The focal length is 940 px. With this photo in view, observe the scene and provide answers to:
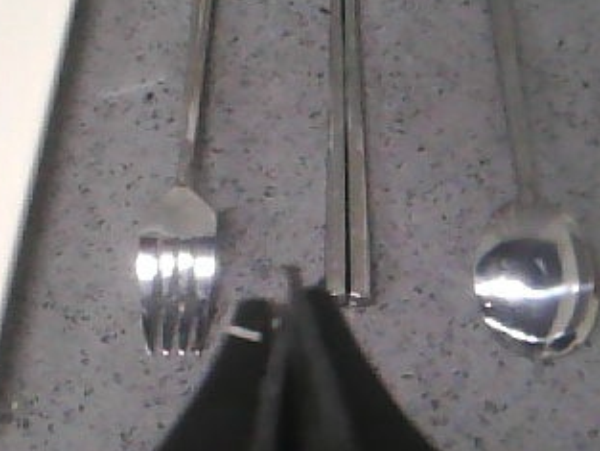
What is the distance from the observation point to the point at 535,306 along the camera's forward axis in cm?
29.0

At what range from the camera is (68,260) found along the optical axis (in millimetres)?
301

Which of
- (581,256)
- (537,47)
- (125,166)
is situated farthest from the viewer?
(537,47)

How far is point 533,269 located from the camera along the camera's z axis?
11.66 inches

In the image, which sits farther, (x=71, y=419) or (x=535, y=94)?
(x=535, y=94)

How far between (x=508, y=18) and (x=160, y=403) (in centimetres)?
19.0

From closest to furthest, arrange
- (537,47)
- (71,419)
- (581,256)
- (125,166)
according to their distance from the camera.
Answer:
(71,419), (581,256), (125,166), (537,47)

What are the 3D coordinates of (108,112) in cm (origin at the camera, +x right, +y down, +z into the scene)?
(-6.8, -4.0, 33.3)

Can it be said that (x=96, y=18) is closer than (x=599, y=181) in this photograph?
No

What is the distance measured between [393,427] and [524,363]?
0.674ft

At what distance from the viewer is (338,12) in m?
0.36

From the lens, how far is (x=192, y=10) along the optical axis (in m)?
0.36

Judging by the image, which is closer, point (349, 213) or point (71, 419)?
point (71, 419)

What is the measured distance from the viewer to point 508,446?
0.885 ft

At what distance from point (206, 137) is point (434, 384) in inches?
4.48

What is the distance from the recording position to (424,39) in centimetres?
35.0

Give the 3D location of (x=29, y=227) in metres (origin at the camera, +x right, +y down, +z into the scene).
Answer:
(-0.088, 0.001, 0.308)

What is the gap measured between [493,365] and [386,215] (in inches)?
2.28

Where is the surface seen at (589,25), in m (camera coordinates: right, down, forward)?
(0.109, -0.075, 0.353)

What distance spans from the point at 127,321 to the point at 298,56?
4.68 inches

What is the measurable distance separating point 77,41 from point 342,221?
12.8 cm

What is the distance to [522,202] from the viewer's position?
310 mm

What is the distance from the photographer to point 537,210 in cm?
30.8
